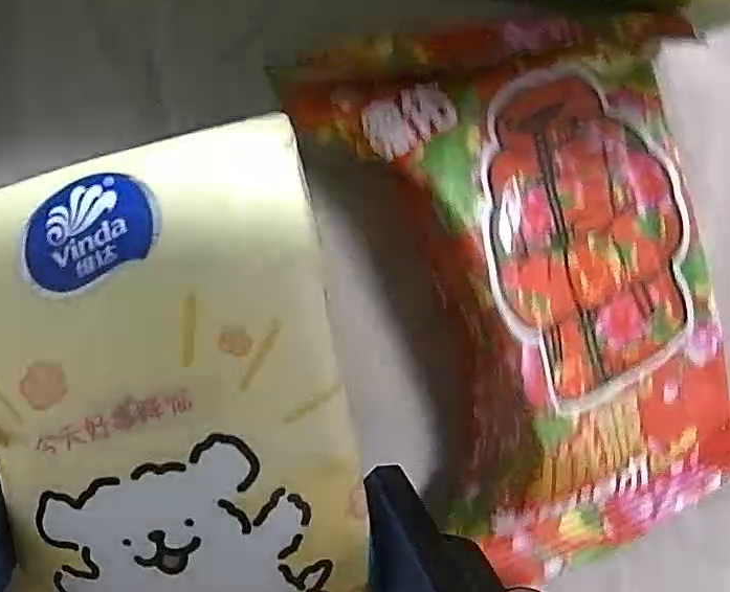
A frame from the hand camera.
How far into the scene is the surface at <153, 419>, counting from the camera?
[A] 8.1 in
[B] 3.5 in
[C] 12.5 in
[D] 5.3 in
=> B
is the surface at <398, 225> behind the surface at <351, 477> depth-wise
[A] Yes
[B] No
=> A
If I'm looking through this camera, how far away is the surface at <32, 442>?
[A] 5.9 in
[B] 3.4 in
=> B
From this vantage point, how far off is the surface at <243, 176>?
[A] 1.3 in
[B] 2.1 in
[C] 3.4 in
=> C
